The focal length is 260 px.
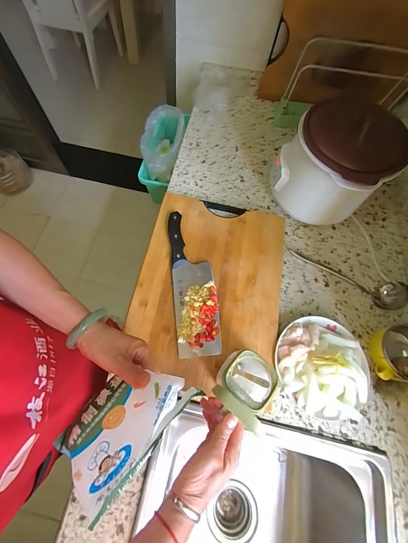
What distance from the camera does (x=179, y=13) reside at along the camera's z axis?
68.3cm

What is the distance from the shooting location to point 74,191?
1.415 m

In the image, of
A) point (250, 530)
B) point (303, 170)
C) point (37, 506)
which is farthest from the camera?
point (37, 506)

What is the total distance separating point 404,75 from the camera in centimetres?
58.4

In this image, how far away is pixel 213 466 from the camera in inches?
13.48

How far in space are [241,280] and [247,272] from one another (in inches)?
0.97

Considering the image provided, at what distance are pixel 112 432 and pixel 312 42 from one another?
32.99 inches

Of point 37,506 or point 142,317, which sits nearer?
point 142,317

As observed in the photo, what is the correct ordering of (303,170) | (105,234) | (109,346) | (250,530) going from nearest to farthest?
1. (109,346)
2. (303,170)
3. (250,530)
4. (105,234)

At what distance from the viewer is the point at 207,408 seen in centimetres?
42.8

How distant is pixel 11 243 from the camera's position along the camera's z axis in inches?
12.95

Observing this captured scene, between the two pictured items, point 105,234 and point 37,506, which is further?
point 105,234

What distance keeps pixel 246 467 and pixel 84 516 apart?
1.218 feet

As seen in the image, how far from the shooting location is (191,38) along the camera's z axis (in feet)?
2.309

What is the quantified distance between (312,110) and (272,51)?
1.099ft

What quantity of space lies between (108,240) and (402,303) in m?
1.281

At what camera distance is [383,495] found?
486mm

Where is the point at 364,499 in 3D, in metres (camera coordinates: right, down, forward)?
(0.262, 0.368, 0.497)

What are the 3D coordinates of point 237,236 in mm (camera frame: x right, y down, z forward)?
(73, -88, 574)

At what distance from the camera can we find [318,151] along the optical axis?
1.461 feet

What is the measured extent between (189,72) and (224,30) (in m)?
0.325

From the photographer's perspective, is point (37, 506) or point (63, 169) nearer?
point (37, 506)

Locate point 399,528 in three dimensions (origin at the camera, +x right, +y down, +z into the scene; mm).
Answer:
(303, 396, 483)
